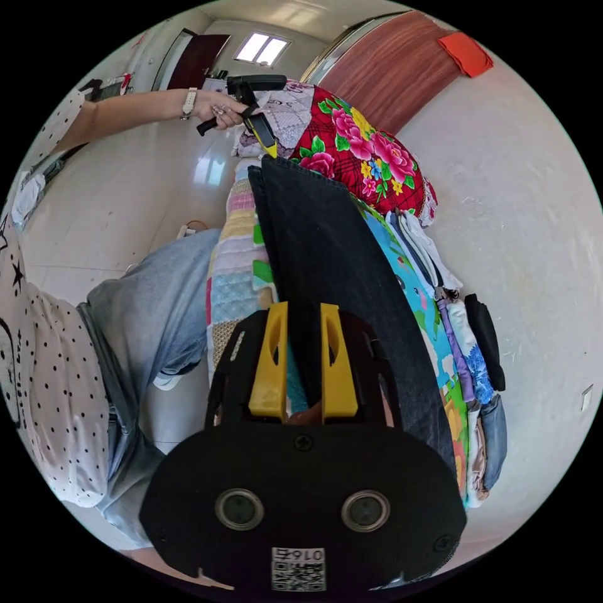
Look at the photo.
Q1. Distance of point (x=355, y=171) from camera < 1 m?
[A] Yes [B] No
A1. [A]

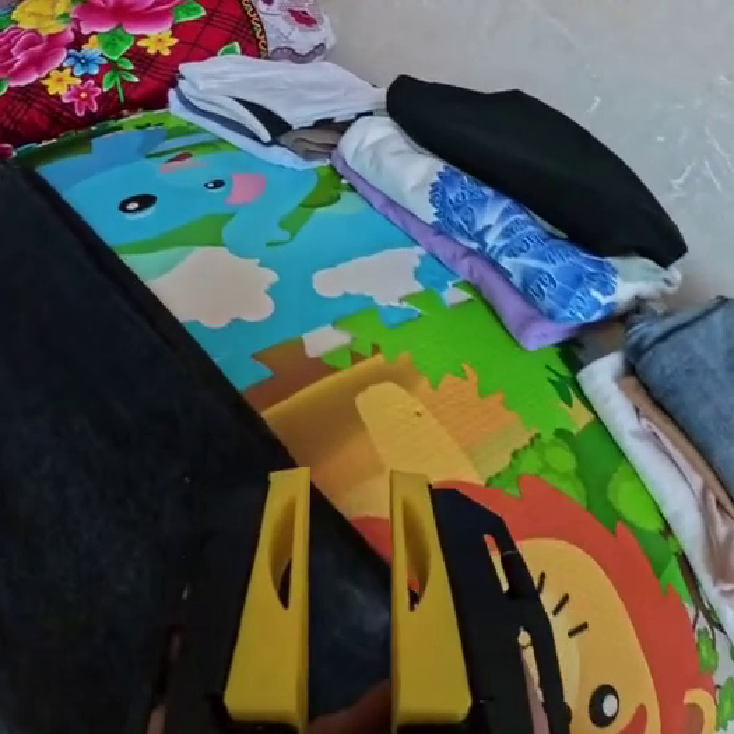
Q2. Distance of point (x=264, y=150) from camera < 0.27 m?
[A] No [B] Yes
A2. [A]

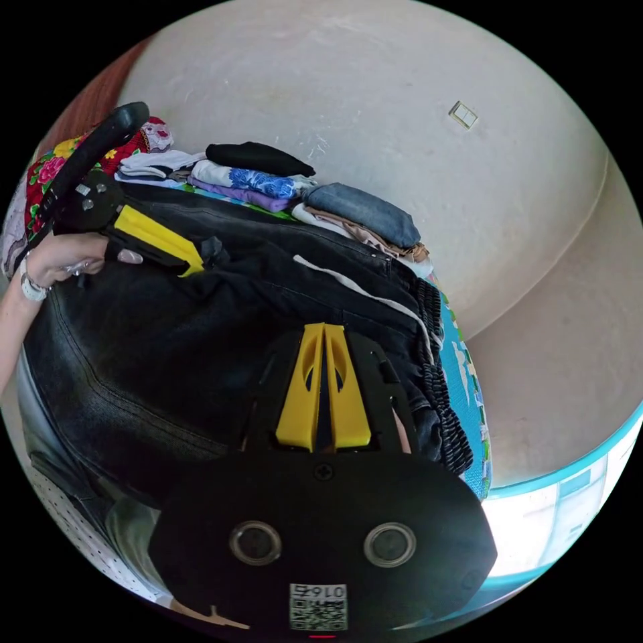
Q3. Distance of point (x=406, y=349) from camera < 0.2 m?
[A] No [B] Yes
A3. [A]

